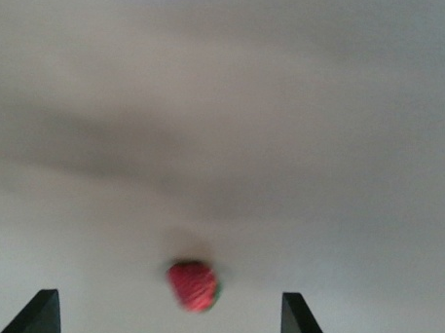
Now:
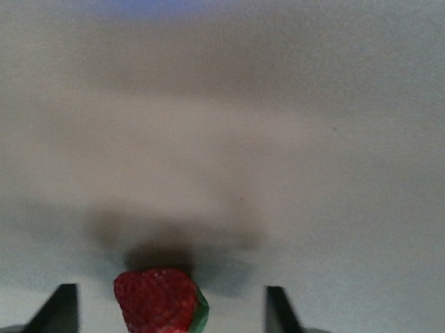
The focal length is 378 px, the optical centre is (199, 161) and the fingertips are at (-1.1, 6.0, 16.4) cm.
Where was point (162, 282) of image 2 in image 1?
[196, 274]
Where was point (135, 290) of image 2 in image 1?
[181, 278]
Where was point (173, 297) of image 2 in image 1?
[204, 282]
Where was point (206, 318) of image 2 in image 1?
[222, 291]
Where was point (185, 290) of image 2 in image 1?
[210, 277]
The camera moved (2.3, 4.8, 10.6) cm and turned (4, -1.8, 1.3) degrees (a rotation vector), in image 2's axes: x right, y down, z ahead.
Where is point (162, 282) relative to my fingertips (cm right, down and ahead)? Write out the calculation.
Match in image 1: (196, 274)
Lens distortion: small
Without the rotation = (196, 274) rotated by (-4, 1.8, -1.3) degrees = (211, 303)
Disparity in x = 211 - 162 = 49 px
Pixels from centre = 211 - 199 = 12 px
Depth = (focal length * move right - pixels from centre * move ahead) / disparity = (378 * 2.3 - 12 * 10.6) / 49 = (869.4 - 127.2) / 49 = 742.2 / 49 = 15.1 cm
Right of the camera = (x - centre x) * depth / focal length = (162 - 199) * 15.1 / 378 = -1.5 cm
Down from the camera = (y - centre y) * depth / focal length = (282 - 161) * 15.1 / 378 = 4.8 cm
Offset = (right, down, depth) - fingertips = (-1.5, 4.8, 15.1) - (-1.1, 6.0, 16.4) = (-0.4, -1.2, -1.3) cm
Between the fingers? maybe
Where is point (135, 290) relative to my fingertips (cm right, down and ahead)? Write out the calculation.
Match in image 1: (181, 278)
Lens distortion: small
Without the rotation = (181, 278) rotated by (-4, 1.8, -1.3) degrees = (196, 308)
Disparity in x = 196 - 135 = 61 px
Pixels from centre = 196 - 199 = -3 px
Depth = (focal length * move right - pixels from centre * move ahead) / disparity = (378 * 2.3 - (-3) * 10.6) / 61 = (869.4 - (-31.8)) / 61 = 901.2 / 61 = 14.8 cm
Right of the camera = (x - centre x) * depth / focal length = (135 - 199) * 14.8 / 378 = -2.5 cm
Down from the camera = (y - centre y) * depth / focal length = (290 - 161) * 14.8 / 378 = 5.1 cm
Offset = (right, down, depth) - fingertips = (-2.5, 5.1, 14.8) - (-1.1, 6.0, 16.4) = (-1.4, -0.9, -1.6) cm
Between the fingers? maybe
